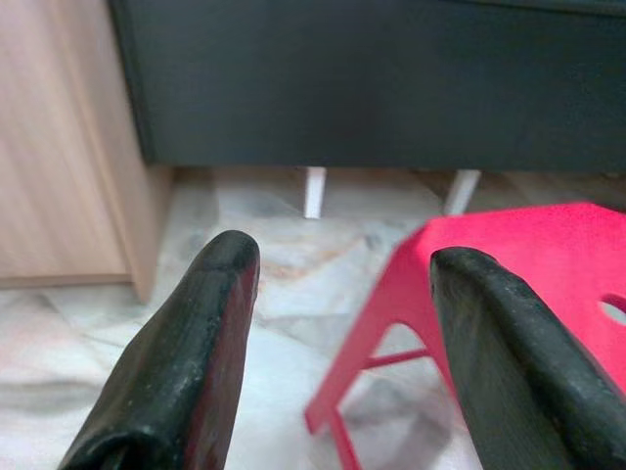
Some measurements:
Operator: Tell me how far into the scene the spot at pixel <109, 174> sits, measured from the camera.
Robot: 23.6 in, roughly.
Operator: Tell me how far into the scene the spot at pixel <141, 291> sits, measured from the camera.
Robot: 30.4 in, roughly.
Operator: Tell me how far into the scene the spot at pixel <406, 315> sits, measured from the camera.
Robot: 14.7 in, roughly.
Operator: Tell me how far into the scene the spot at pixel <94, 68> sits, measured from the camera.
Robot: 21.5 in, roughly.
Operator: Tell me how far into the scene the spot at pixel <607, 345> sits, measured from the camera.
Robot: 10.9 in, roughly.
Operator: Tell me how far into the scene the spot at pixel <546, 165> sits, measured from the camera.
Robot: 36.5 in, roughly.
